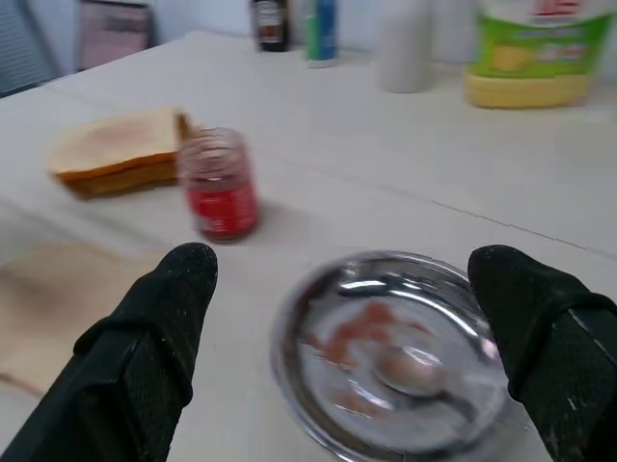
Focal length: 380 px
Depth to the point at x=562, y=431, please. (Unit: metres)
0.066 metres
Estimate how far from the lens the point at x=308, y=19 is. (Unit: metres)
0.610 metres
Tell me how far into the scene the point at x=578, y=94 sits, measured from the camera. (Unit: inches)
18.3 inches
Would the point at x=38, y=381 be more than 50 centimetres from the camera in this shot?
no
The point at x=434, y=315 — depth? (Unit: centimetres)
24.6 centimetres
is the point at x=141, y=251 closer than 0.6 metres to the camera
yes
